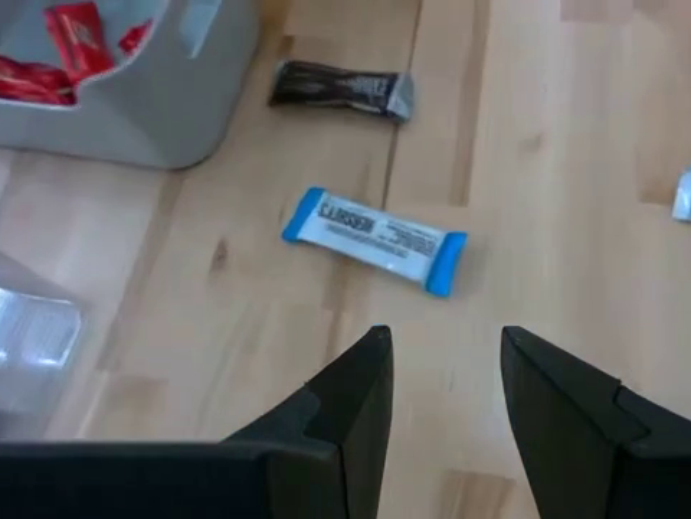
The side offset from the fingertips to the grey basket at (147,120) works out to 13.6 cm left.
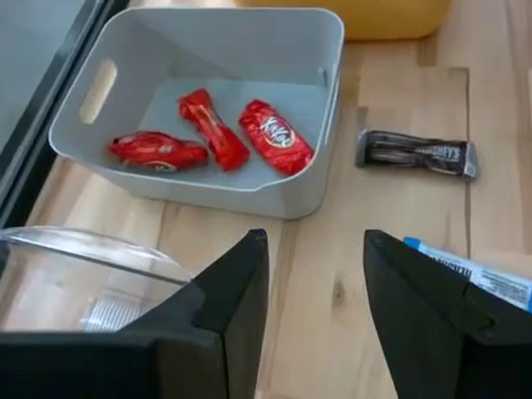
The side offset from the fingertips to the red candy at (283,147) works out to 0.8 cm left.
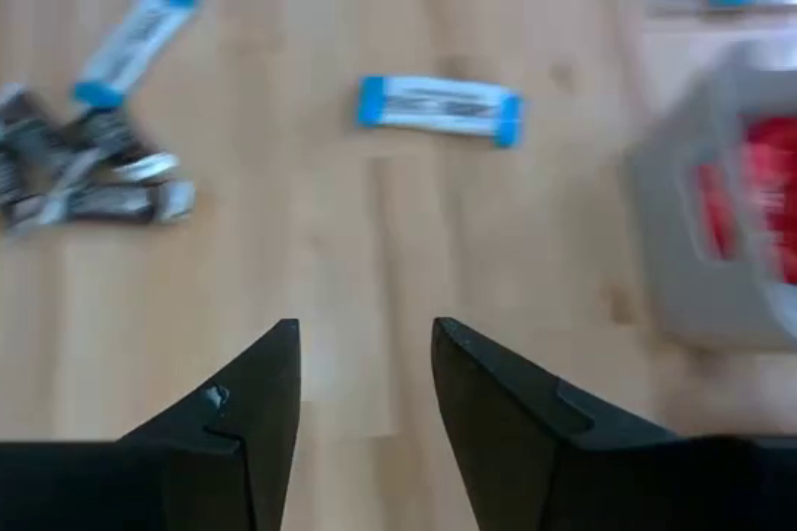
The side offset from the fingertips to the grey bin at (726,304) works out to 15.7 cm right.
